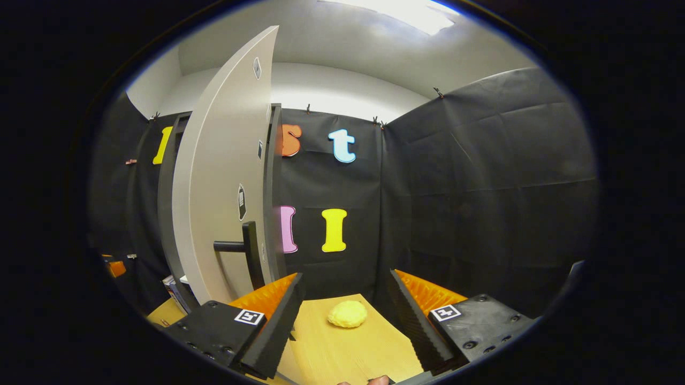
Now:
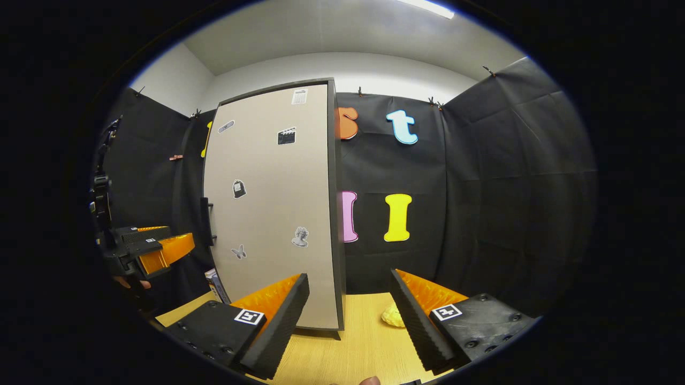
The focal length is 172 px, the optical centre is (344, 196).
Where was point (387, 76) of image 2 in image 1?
[339, 94]
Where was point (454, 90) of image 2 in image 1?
[402, 109]
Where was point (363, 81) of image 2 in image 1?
[314, 97]
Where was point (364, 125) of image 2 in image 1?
[306, 143]
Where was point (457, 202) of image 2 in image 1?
[390, 216]
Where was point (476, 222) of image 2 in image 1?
[407, 234]
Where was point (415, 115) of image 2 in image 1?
[356, 134]
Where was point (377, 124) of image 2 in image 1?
[318, 142]
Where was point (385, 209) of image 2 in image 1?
[322, 222]
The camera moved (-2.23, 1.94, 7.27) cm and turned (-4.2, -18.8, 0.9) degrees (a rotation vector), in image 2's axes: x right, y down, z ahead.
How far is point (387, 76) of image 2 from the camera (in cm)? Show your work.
Match in image 1: (339, 94)
Lens distortion: too large to triangulate
Depth ≈ 101.2 cm
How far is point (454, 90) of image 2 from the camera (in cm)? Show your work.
Match in image 1: (402, 109)
Lens distortion: too large to triangulate
Depth ≈ 101.7 cm
